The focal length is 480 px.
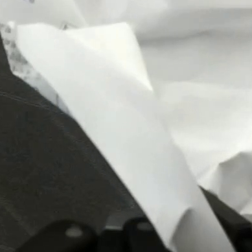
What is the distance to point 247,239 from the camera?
12.9 centimetres

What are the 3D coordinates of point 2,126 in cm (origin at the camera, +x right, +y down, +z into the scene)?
(-23.8, 0.1, 90.1)

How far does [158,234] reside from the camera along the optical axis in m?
0.126

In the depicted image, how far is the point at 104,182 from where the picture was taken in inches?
36.96

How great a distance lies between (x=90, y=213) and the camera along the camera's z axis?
3.112 feet

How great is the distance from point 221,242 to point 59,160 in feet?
2.656

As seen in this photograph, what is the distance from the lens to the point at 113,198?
3.106 feet

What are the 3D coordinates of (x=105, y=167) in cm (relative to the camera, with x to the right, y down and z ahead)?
(-4.2, 8.2, 93.3)

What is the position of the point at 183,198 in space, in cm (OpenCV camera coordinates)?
(1.6, 2.0, 13.1)

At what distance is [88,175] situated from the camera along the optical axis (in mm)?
934

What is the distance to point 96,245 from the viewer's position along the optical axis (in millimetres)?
121

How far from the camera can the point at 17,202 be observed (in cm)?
93.1

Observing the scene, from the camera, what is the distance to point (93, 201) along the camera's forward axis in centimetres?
94.4
